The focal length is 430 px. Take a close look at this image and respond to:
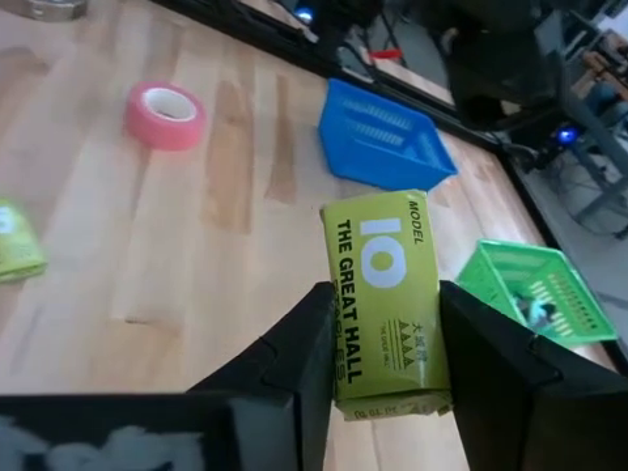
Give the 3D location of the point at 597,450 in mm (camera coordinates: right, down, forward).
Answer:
(34, 26, 48)

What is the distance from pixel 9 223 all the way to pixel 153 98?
0.166 m

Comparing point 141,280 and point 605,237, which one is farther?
point 605,237

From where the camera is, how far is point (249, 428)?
0.042 m

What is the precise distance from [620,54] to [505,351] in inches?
171.15

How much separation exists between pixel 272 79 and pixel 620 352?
1.759ft

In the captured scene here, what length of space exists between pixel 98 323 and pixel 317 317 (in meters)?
0.213

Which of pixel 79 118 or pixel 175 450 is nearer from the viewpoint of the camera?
pixel 175 450

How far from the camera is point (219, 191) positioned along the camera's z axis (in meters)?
0.368

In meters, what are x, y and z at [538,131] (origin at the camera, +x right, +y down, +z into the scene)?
(1.819, -0.845, 3.297)

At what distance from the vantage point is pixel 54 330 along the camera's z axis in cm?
24.4

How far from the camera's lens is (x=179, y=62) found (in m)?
0.464

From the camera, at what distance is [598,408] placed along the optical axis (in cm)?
4.8

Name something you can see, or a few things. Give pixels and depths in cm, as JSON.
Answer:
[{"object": "green staple box", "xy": [381, 308], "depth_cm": 9.6}]

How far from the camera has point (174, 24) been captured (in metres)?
0.510

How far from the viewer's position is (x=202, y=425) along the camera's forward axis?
36mm

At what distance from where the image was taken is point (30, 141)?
1.036ft
